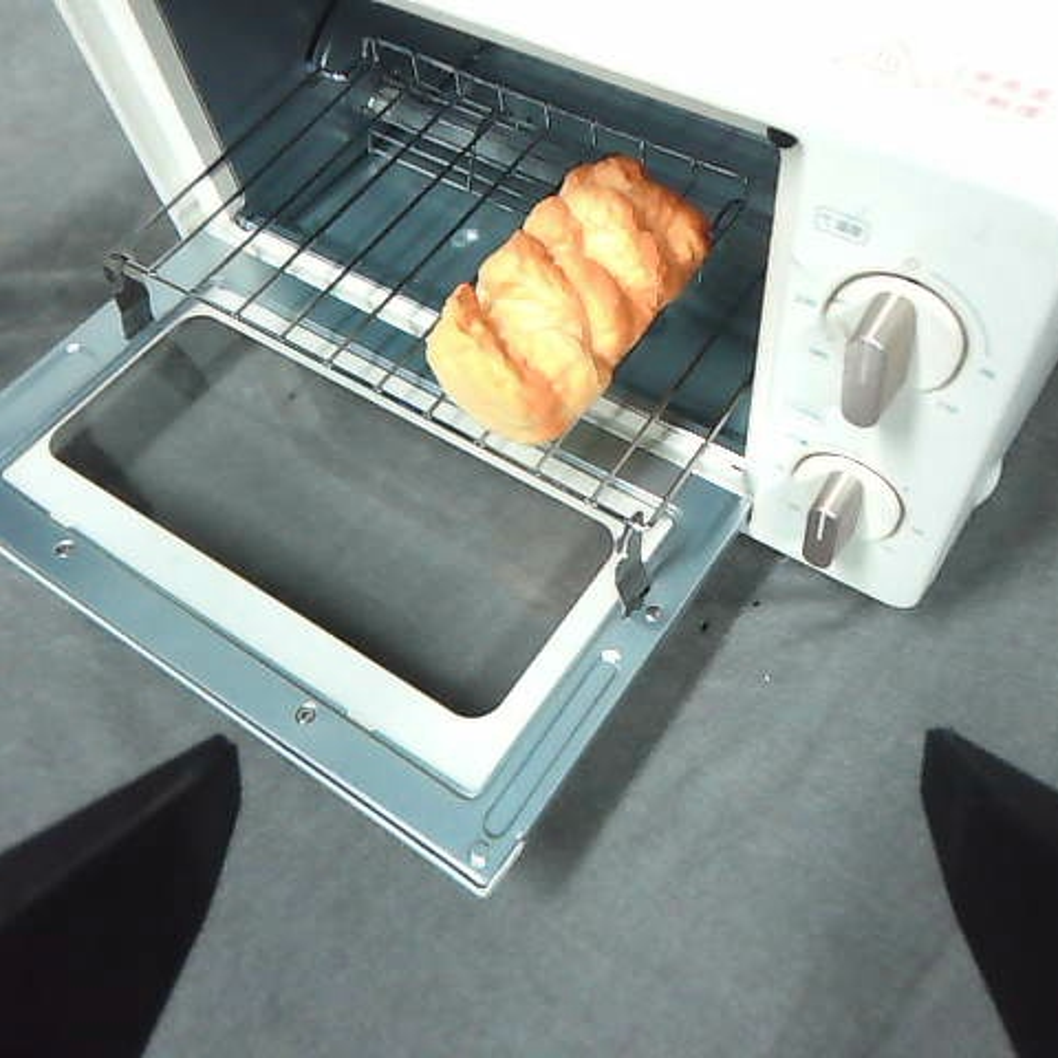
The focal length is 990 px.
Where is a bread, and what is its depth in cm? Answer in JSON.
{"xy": [525, 347], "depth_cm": 31.1}
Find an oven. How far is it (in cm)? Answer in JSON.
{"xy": [422, 600], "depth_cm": 40.0}
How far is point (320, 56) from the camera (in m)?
0.452
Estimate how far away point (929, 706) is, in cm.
36.2
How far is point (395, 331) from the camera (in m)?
0.427
